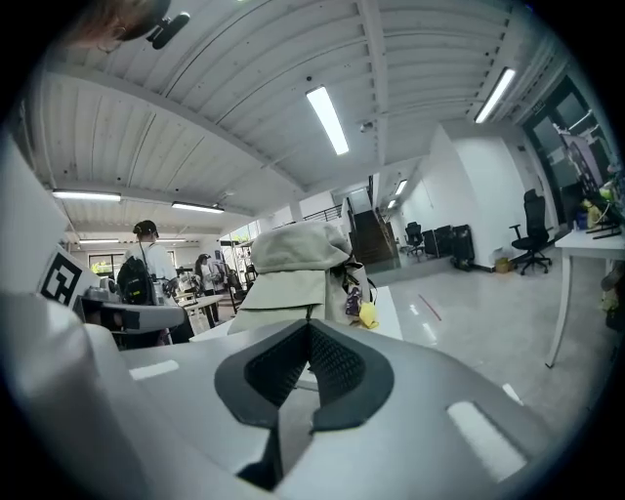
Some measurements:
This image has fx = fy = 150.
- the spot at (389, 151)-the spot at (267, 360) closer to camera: spot at (267, 360)
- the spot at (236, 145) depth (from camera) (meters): 1.65
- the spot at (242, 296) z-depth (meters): 3.22
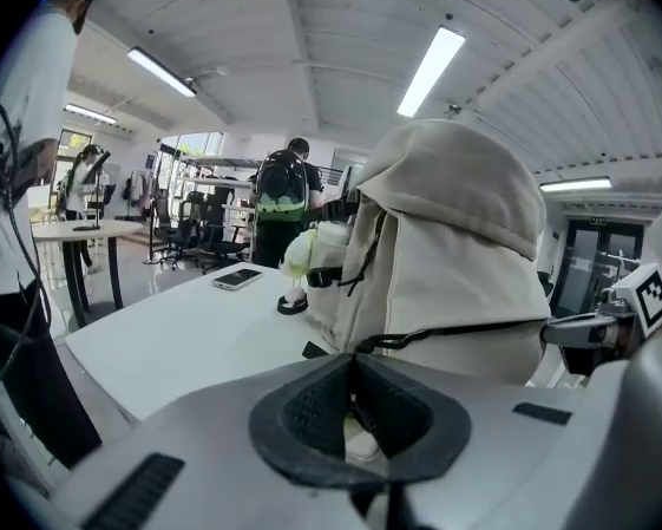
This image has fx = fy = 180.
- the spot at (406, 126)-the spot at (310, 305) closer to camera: spot at (406, 126)
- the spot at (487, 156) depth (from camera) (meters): 0.14
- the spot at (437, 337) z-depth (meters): 0.11
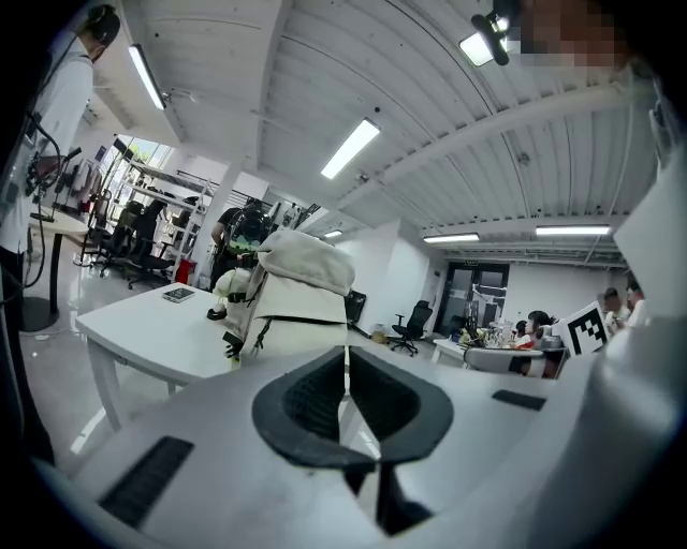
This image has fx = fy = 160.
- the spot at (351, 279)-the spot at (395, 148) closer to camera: spot at (351, 279)
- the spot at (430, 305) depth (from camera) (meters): 4.41
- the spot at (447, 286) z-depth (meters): 4.64
